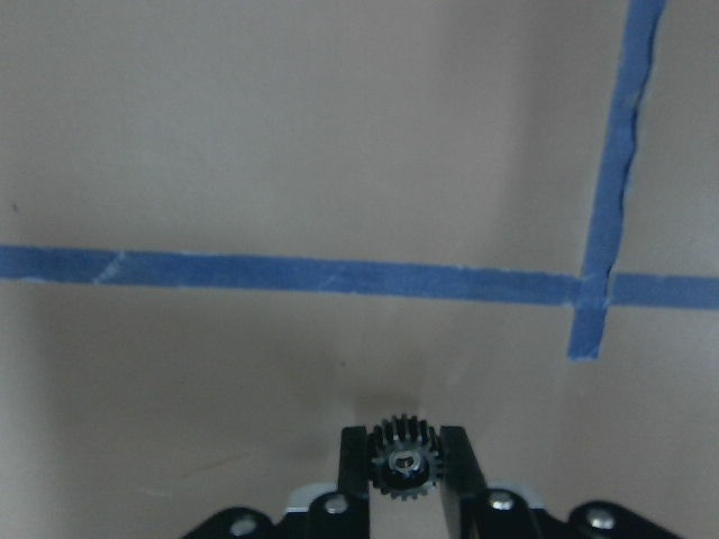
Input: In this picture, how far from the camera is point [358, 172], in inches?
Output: 5.9 in
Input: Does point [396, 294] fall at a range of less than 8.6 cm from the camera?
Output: no
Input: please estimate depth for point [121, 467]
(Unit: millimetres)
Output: 170 mm
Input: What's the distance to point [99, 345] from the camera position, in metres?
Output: 0.160 m
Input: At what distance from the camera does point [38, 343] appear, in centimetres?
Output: 15.9 cm
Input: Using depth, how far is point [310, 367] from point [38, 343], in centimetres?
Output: 8.3 cm
